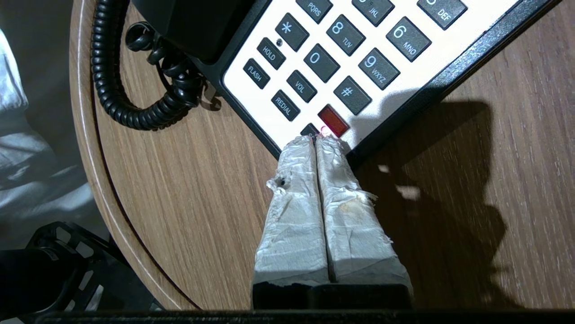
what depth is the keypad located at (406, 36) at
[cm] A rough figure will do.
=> 11 centimetres or so.
